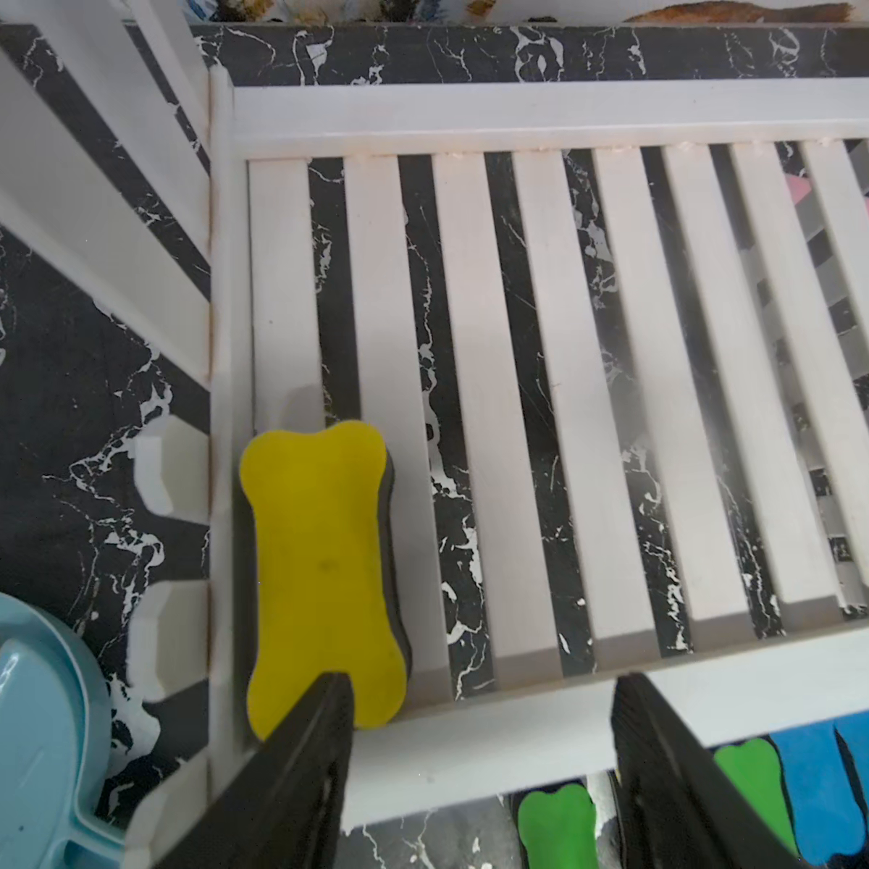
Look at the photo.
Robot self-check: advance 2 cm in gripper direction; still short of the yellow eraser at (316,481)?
yes
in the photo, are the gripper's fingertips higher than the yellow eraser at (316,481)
no
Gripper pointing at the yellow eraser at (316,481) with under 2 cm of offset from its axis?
no
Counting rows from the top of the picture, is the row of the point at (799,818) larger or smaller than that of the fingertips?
larger
